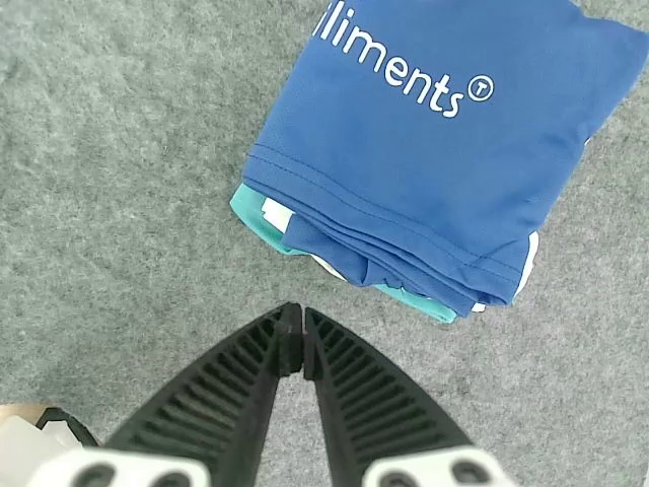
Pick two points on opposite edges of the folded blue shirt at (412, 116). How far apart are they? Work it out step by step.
Real size ~ 14.6 cm
Edge pixels: (298, 58), (560, 192)
Size in pixels = sqrt((560 - 298)**2 + (192 - 58)**2) = 294 px
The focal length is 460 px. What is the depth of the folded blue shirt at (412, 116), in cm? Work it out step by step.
Depth = focal length * real size / size in pixels = 460 * 14.6 / 294 = 22.8 cm
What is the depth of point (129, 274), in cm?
25.4
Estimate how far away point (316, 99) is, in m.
0.219
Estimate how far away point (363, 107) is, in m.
0.224
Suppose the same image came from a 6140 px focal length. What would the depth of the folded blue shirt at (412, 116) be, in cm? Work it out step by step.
Depth = focal length * real size / size in pixels = 6140 * 14.6 / 294 = 304.9 cm
